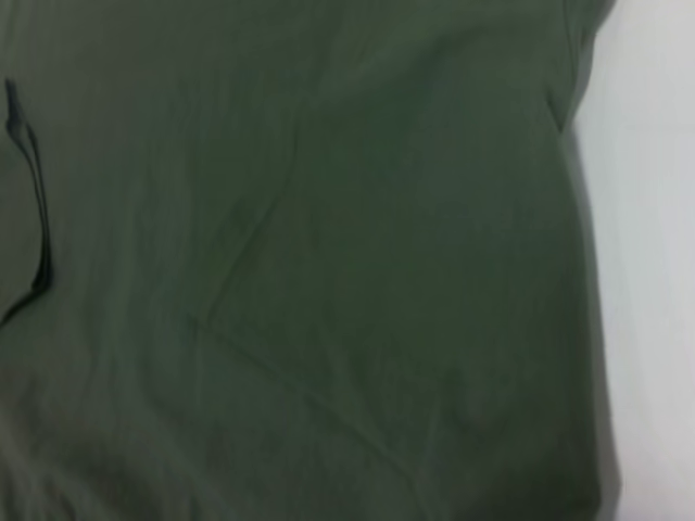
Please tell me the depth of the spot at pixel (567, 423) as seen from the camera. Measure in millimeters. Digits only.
212

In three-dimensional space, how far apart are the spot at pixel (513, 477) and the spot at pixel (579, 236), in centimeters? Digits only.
8.3

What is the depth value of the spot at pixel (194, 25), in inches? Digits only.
13.9

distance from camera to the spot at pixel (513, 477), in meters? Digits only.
0.218

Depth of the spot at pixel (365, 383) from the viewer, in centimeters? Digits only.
24.8

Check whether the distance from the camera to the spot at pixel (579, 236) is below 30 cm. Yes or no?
Yes.

